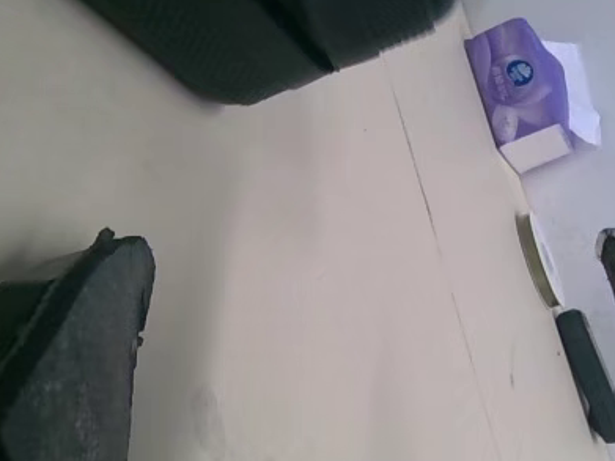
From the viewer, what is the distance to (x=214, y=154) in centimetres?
14.0

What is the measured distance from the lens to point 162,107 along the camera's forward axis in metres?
0.128

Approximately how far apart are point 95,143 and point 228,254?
38 mm

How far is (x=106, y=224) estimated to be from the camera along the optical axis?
10.3cm

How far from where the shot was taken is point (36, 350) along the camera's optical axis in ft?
0.198

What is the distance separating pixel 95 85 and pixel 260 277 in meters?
0.054

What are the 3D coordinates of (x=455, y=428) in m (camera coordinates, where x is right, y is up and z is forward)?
(0.055, -0.074, 0.224)

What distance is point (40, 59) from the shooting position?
10.2cm

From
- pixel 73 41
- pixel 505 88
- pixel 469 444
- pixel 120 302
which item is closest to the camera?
pixel 120 302

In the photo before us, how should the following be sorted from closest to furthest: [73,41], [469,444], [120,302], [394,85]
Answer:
[120,302] → [73,41] → [469,444] → [394,85]

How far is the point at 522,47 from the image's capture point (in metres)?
0.602

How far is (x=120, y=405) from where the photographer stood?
0.080 meters

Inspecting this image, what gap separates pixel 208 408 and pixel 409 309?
0.411 feet

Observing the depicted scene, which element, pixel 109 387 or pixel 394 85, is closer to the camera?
pixel 109 387

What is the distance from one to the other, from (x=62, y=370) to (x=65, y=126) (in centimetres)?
5.2

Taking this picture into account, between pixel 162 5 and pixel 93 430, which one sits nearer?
pixel 93 430

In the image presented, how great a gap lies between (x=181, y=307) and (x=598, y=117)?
2.054 feet

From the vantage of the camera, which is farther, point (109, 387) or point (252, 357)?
point (252, 357)

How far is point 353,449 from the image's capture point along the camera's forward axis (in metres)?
0.152

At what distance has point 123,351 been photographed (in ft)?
0.276

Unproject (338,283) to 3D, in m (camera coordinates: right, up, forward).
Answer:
(0.009, -0.016, 0.178)

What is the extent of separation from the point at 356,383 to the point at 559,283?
1.616 feet

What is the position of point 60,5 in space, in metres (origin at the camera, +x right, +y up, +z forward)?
(-0.043, 0.040, 0.111)
